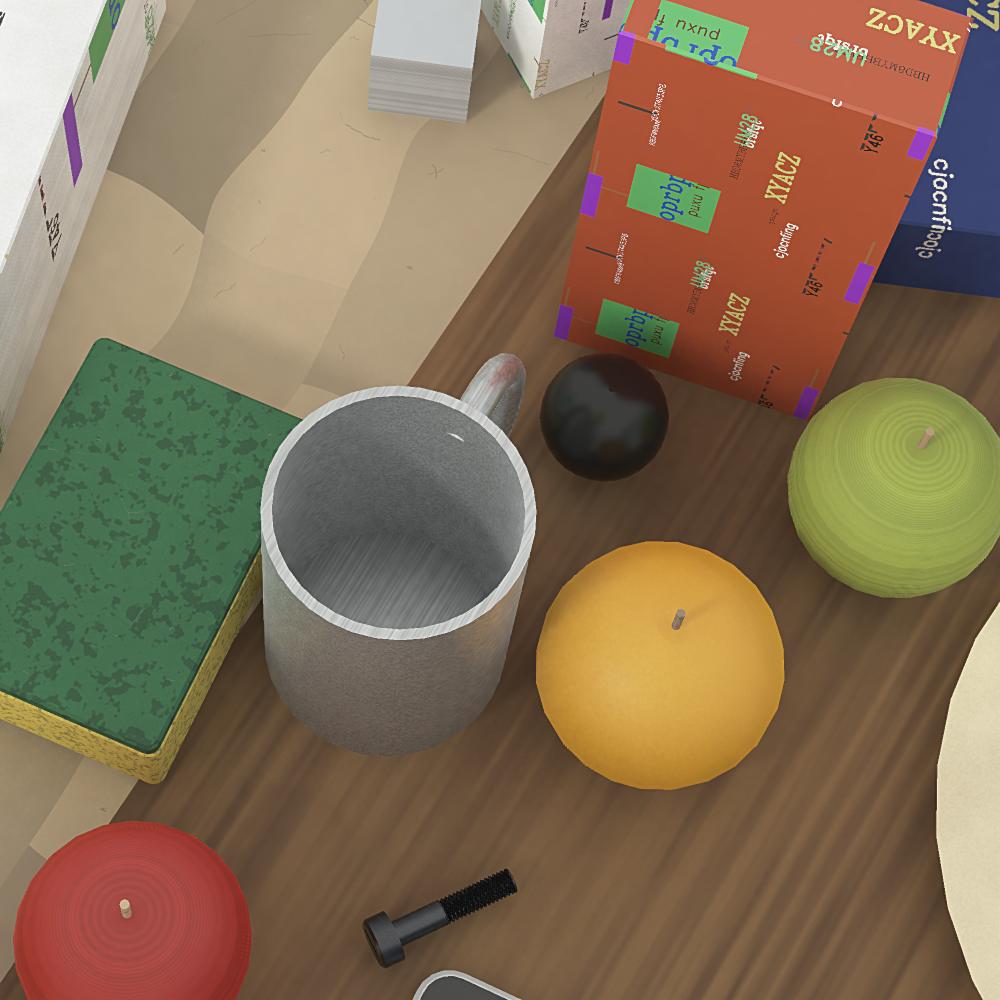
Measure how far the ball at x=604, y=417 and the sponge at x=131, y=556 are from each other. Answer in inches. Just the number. 5.8
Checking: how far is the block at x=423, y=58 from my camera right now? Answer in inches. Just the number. 31.4
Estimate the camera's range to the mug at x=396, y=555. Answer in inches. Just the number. 30.0
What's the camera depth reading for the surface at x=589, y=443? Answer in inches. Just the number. 29.5
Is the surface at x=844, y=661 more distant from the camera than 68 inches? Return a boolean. false
